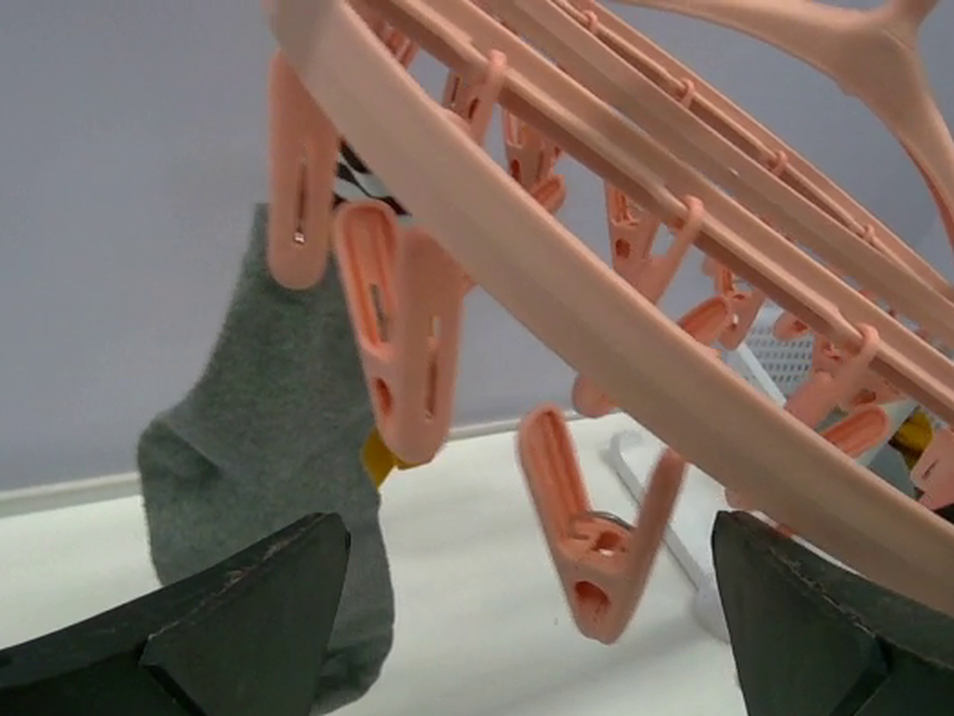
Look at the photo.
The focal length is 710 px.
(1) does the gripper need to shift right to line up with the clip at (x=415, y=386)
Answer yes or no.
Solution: No
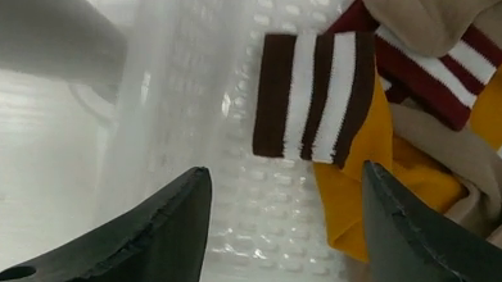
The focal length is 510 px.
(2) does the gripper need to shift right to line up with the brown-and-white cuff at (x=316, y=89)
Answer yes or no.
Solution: Yes
